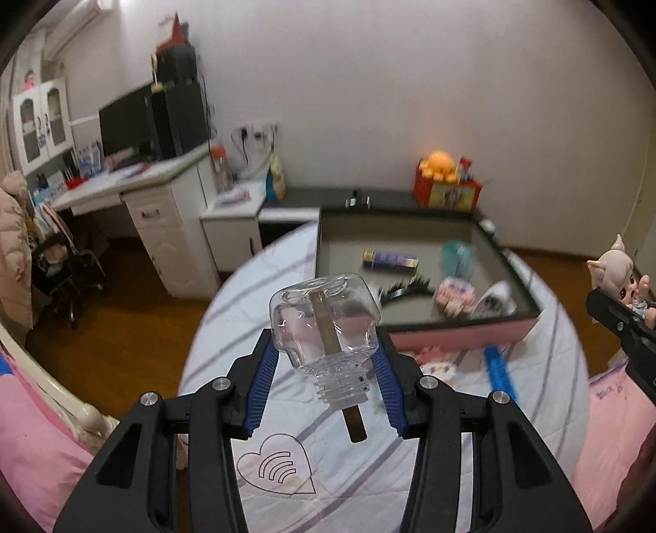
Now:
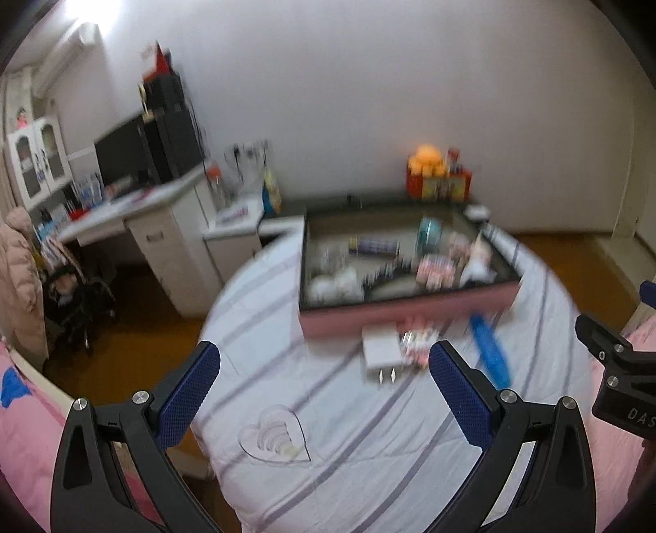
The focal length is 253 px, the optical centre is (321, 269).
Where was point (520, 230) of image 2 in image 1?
[520, 246]
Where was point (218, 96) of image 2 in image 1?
[232, 74]
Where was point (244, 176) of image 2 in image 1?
[249, 159]
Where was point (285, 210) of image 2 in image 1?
[288, 199]
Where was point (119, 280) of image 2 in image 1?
[110, 253]
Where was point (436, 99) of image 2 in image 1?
[456, 106]
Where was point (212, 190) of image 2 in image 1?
[215, 171]
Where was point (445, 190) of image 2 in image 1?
[453, 198]
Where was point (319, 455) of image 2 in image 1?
[324, 488]
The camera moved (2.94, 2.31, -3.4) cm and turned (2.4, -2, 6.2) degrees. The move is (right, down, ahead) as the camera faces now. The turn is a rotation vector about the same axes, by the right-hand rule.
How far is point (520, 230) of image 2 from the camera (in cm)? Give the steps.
Same point in image 1: (520, 246)
Lens distortion: too large to triangulate
Depth by eye ~ 146.8 cm
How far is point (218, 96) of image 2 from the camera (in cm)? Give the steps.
Same point in image 1: (232, 74)
Lens distortion: too large to triangulate
Depth by eye ~ 104.0 cm
